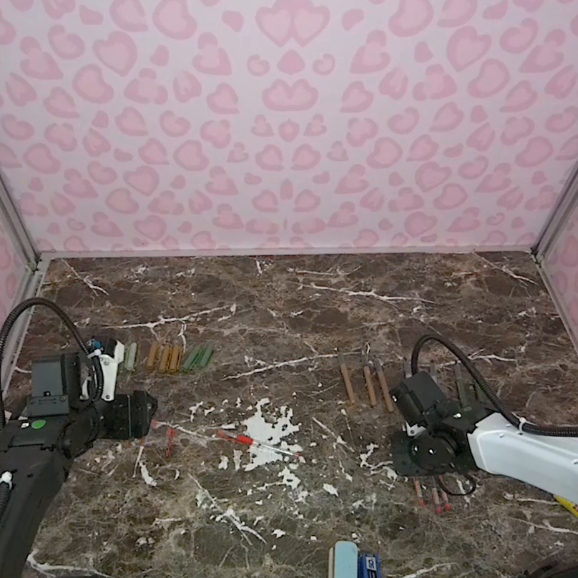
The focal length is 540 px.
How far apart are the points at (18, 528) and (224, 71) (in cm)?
78.3
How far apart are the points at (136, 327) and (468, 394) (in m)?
0.663
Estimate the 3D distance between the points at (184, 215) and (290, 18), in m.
0.466
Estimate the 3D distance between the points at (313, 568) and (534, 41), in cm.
93.4
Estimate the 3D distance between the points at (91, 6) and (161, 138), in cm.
25.2
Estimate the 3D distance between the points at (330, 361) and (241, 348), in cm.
17.7
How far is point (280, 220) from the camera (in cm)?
120.6
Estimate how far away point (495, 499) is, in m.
0.876
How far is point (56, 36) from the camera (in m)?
0.901
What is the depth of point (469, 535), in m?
0.838
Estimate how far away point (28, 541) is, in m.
0.505
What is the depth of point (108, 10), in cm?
87.2
